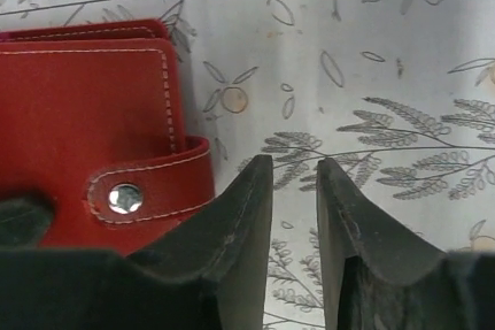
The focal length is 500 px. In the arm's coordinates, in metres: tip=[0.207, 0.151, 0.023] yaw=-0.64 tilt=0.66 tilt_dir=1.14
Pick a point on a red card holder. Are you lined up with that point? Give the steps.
Red card holder: at (86, 143)
Where the gripper would land if lowered vertically: (304, 147)
Offset right in the picture ~ -0.070 m
Offset up in the picture ~ 0.004 m
Picture right, in the arm's axes = (cos(yaw), sin(yaw)) = (cos(-0.64), sin(-0.64)) = (0.802, -0.597)
Picture up, in the arm's axes = (-sin(yaw), cos(yaw)) = (0.597, 0.802)
Move = offset right * picture right + offset up * picture up = -0.070 * (0.802, -0.597) + 0.004 * (0.597, 0.802) = (-0.054, 0.045) m
Target = tip + move = (0.207, 0.151) + (-0.054, 0.045) = (0.153, 0.196) m
Distance to move = sqrt((-0.054)**2 + 0.045**2) = 0.070 m
Lined up (within 0.02 m)? 0.070 >= 0.02, so no
